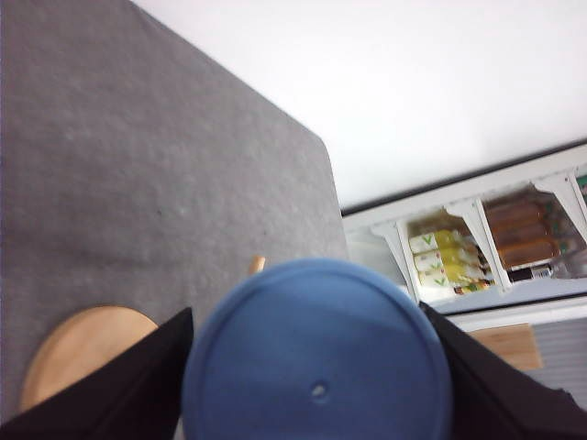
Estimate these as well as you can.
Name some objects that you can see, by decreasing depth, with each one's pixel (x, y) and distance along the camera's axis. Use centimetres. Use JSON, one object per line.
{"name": "yellow bottle", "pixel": [443, 238], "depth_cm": 169.3}
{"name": "yellow bottle", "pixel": [438, 258], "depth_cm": 167.9}
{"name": "yellow bottle", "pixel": [451, 275], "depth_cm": 166.6}
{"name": "brown jar", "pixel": [522, 213], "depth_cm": 155.9}
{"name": "brown jar", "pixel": [516, 235], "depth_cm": 155.2}
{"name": "brown jar", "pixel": [540, 249], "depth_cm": 150.2}
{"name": "white shelf", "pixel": [556, 173], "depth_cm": 142.7}
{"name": "round wooden board", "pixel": [91, 337], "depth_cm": 36.4}

